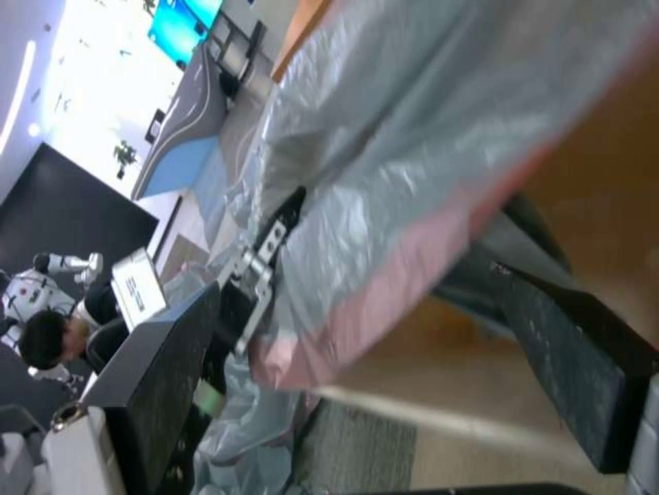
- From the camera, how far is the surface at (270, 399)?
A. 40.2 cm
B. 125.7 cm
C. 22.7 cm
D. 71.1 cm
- D
